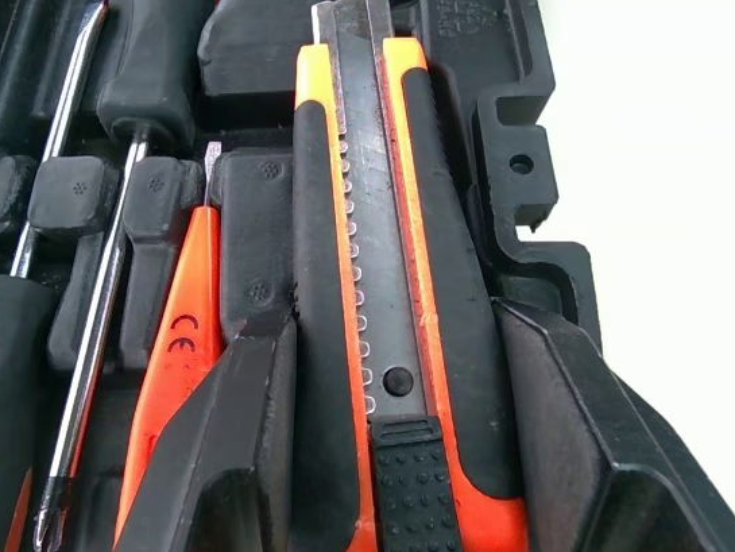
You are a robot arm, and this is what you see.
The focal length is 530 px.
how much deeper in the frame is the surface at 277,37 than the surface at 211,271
2.3 centimetres.
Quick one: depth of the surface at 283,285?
10.7 centimetres.
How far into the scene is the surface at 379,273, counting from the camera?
9.5 centimetres.
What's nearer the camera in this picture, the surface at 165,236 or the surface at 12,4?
The surface at 165,236.
